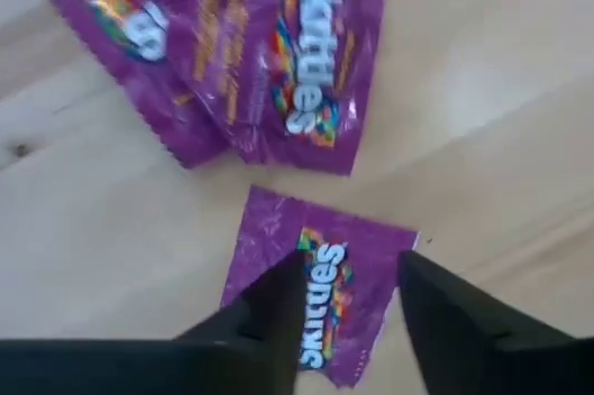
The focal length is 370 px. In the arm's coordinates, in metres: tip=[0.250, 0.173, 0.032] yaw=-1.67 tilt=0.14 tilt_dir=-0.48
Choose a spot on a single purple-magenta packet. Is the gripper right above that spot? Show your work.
Single purple-magenta packet: at (321, 279)
Where the gripper would land: (345, 232)
Offset right in the picture ≈ -0.010 m
Offset up in the picture ≈ -0.019 m
Picture right, in the arm's axes = (cos(yaw), sin(yaw)) = (cos(-1.67), sin(-1.67)) = (-0.099, -0.995)
Picture up, in the arm's axes = (-sin(yaw), cos(yaw)) = (0.995, -0.099)
Move = offset right × picture right + offset up × picture up = -0.010 × (-0.099, -0.995) + (-0.019) × (0.995, -0.099) = (-0.018, 0.012) m
Goal = tip + move = (0.250, 0.173) + (-0.018, 0.012) = (0.232, 0.185) m
Distance to move = √((-0.018)² + 0.012²) = 0.022 m
Lined up (within 0.02 m)? 0.022 ≥ 0.02, so no
